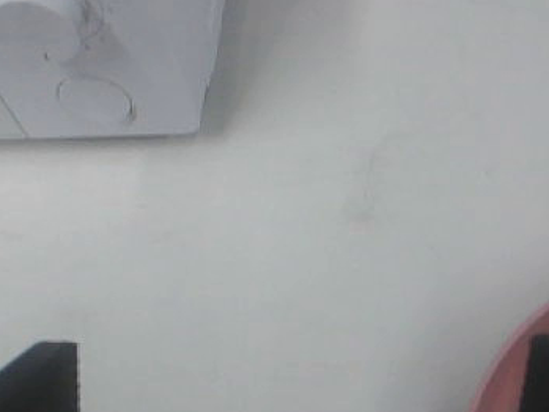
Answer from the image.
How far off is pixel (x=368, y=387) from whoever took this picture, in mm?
Depth: 336 millimeters.
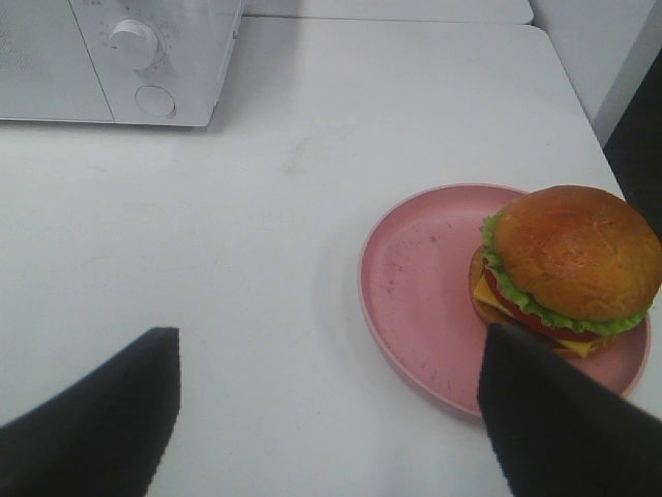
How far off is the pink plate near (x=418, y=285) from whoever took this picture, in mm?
Depth: 405 millimeters.
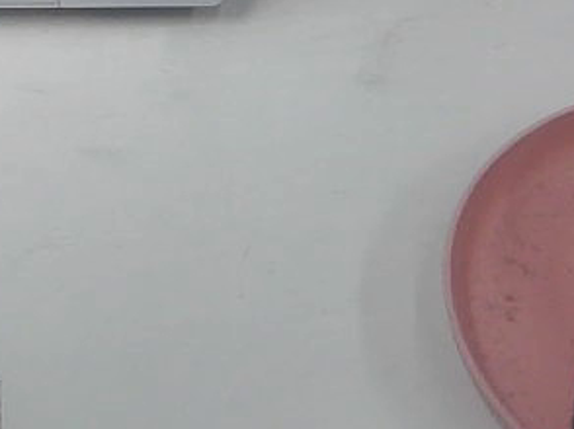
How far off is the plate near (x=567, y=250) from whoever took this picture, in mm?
Depth: 418 millimeters.
